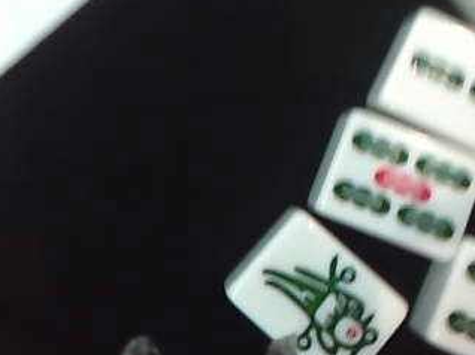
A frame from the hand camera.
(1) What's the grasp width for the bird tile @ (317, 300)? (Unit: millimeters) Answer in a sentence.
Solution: In reality, the bird tile @ (317, 300) is 31 mm wide.
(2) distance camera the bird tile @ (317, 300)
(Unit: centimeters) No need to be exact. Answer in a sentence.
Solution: In this image, the depth of the bird tile @ (317, 300) is roughly 19 cm.
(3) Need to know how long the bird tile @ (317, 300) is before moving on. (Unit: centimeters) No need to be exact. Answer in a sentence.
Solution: The maximum extent of the bird tile @ (317, 300) is roughly 5 cm.
